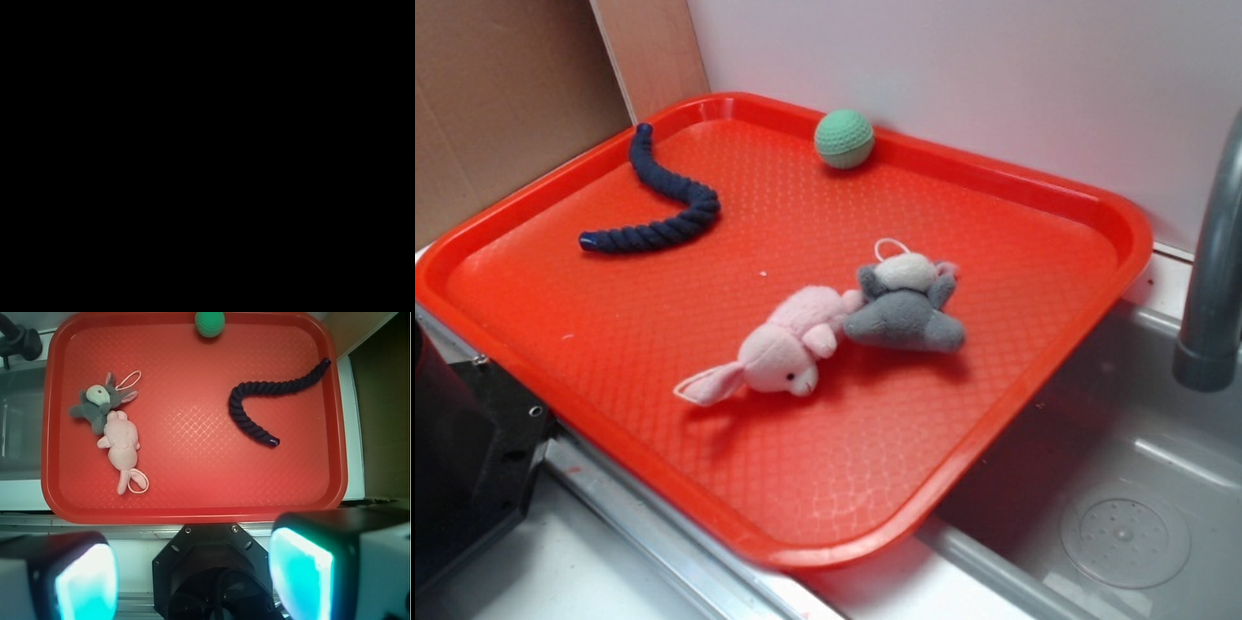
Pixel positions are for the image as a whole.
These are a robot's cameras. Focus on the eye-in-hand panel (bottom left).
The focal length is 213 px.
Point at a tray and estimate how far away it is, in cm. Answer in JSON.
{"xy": [192, 498], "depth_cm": 28.0}
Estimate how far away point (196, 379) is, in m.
0.289
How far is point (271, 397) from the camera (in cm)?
29.0
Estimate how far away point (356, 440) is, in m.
0.291
